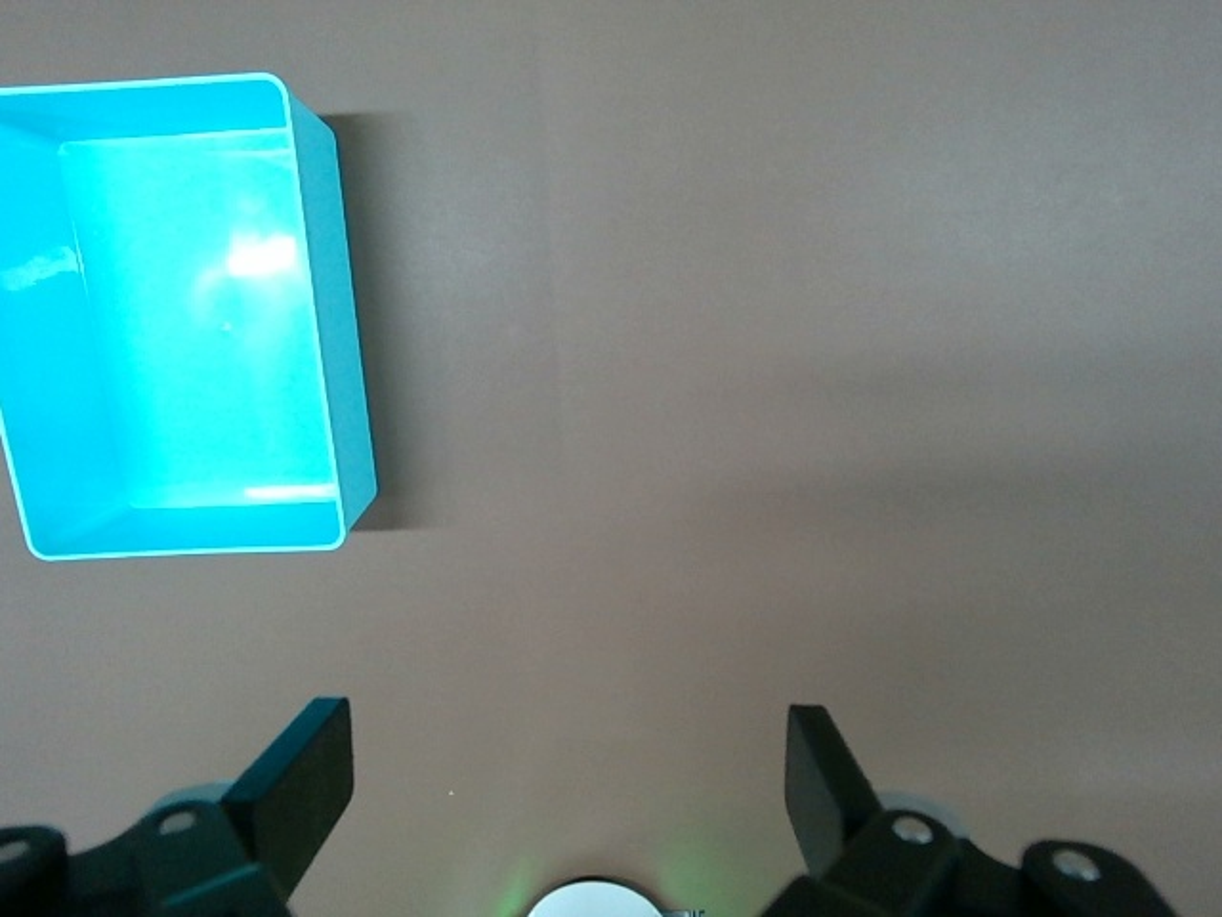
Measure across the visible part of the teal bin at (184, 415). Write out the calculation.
Physical size ≈ 32.3 cm
Edge pixels: (166, 80), (193, 553)
Size in the image = √((193 − 166)² + (553 − 80)²) = 474 px
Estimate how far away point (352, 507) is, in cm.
56.6
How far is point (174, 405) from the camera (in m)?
0.62
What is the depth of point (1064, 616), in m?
0.64
